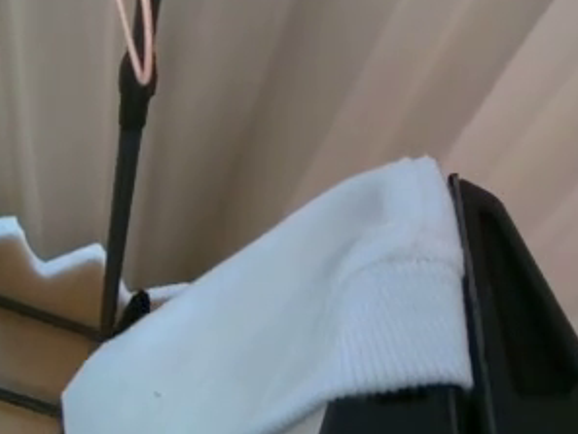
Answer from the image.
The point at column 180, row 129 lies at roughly 0.963 m from the camera.
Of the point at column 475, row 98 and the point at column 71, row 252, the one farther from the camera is the point at column 71, row 252.
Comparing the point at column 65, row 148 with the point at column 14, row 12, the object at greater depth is the point at column 65, row 148.
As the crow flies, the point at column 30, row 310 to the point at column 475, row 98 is 0.968 m.
